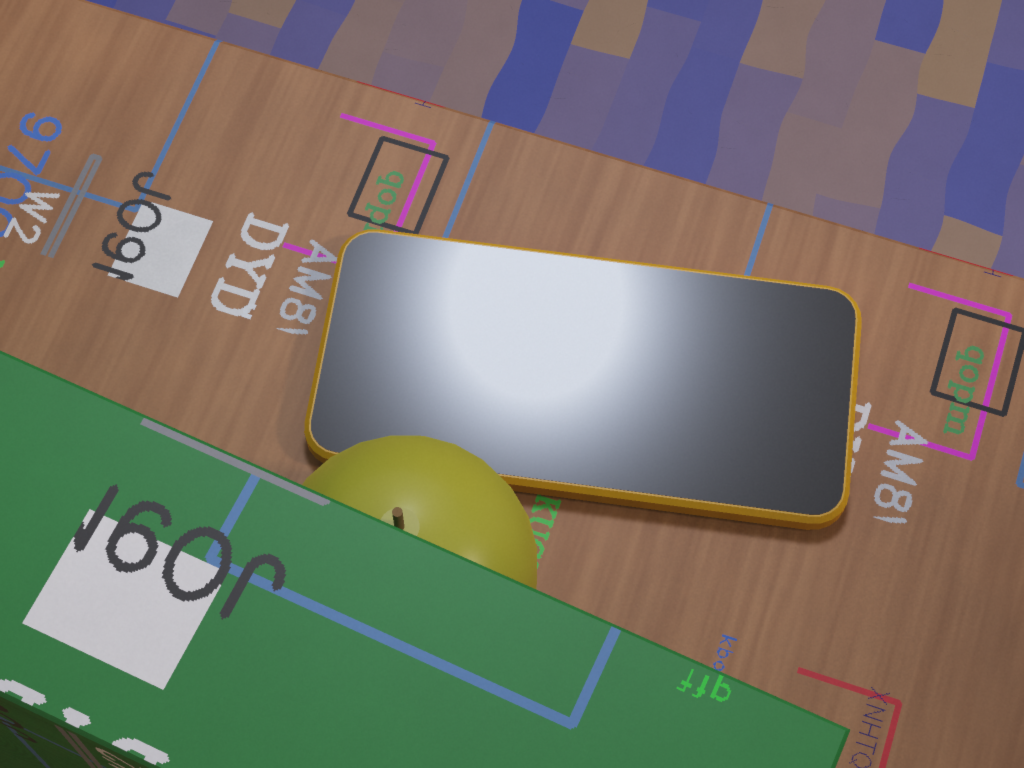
Distance of point 141,608 from the lens?
=> Point 141,608 is at a depth of 13.3 inches.
Say the depth of the phone seen at 595,375.
=> The distance between the lens and the phone seen at 595,375 is 21.3 inches.
Which would the camera see as farther away: point 171,234 or point 397,657?
=> Of the two, point 171,234 and point 397,657, the farther is point 171,234.
Estimate depth: point 95,408.
=> Point 95,408 appears at a camera distance of 13.9 inches.
Quick one: depth of point 991,739?
=> The distance between the lens and point 991,739 is 20.0 inches.
distance camera point 618,184
=> Point 618,184 appears at a camera distance of 22.7 inches.
Camera distance of point 38,627?
=> Point 38,627 is at a depth of 13.2 inches.
